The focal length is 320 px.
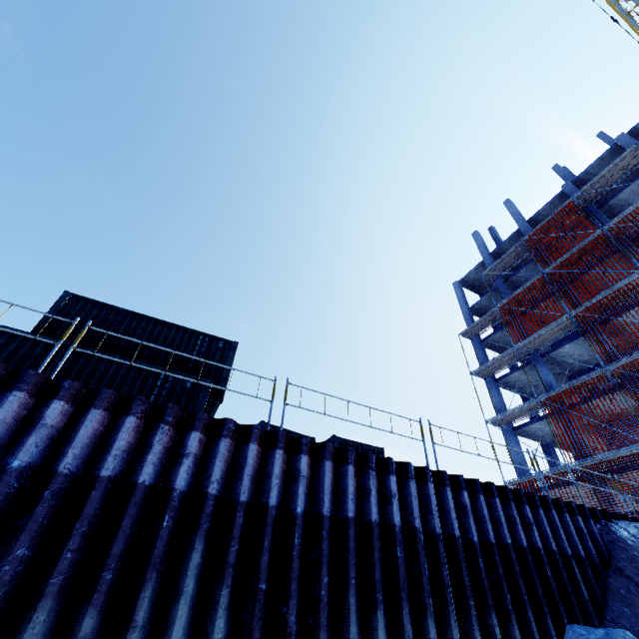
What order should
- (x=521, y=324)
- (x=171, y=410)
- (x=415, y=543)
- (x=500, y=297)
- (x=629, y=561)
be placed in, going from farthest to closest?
(x=500, y=297), (x=521, y=324), (x=629, y=561), (x=415, y=543), (x=171, y=410)

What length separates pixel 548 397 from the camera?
19.8 m

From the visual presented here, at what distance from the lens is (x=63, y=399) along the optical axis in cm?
475

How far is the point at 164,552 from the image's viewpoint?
429cm

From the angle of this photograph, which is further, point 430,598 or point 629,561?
point 629,561

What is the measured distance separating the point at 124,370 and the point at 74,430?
4.68m

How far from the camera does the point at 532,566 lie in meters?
6.84

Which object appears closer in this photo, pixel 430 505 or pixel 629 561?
pixel 430 505

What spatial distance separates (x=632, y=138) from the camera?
72.3 feet

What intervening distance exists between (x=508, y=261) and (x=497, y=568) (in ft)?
84.6

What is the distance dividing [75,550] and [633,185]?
3199 centimetres

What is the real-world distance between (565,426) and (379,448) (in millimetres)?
14308

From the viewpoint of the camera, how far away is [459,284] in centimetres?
3350

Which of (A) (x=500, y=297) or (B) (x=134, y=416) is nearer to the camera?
(B) (x=134, y=416)

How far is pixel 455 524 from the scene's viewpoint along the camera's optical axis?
259 inches

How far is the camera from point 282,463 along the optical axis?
5723 millimetres

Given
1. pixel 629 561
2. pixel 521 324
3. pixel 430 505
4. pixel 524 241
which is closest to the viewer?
pixel 430 505

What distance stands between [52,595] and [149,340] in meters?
8.48

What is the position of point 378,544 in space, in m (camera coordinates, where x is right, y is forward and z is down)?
(1.05, 5.64, 3.97)

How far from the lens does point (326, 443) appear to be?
248 inches

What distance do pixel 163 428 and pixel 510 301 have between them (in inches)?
1014

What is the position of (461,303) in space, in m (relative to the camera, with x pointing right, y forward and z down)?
(14.15, 31.78, -1.64)

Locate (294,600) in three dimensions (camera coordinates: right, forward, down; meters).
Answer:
(-0.37, 4.61, 4.05)
